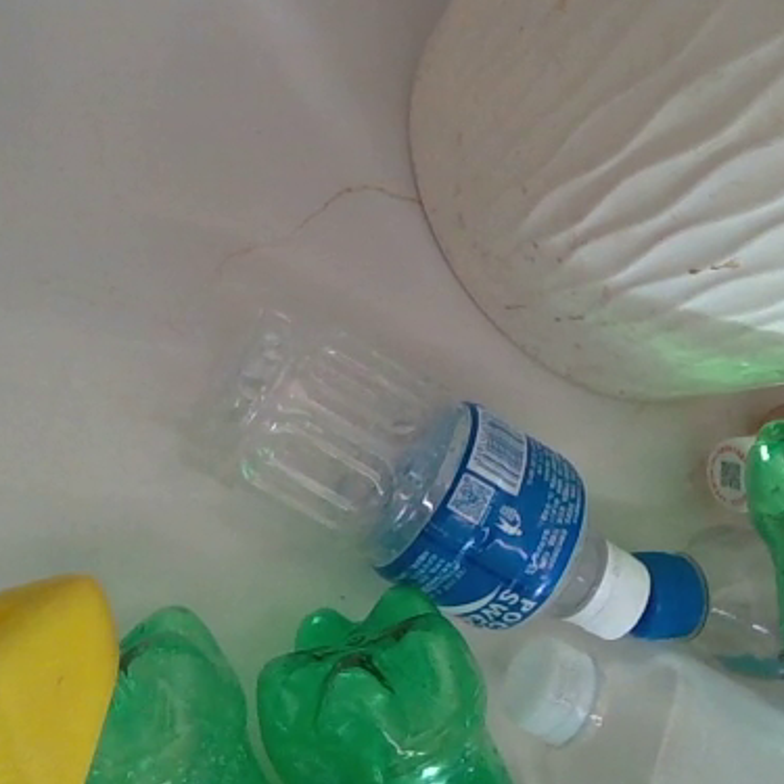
> Taking x as the pixel column, increasing rightward, which object would argmax over x return: the bottle near [373, 713] or the white cap near [552, 678]? Answer in JSON.
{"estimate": "the white cap"}
> If the robot kept only the left half of the image, would the white cap near [552, 678] still be visible? Answer in JSON.
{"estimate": "no"}
